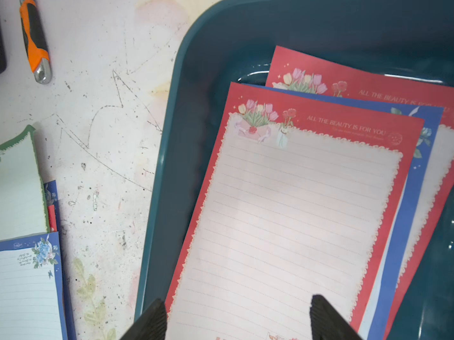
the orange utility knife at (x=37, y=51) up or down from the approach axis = up
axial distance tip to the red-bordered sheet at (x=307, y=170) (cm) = 12.1
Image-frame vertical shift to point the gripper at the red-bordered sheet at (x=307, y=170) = up
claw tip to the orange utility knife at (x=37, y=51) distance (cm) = 41.1
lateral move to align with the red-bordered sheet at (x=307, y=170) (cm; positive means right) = 6.5
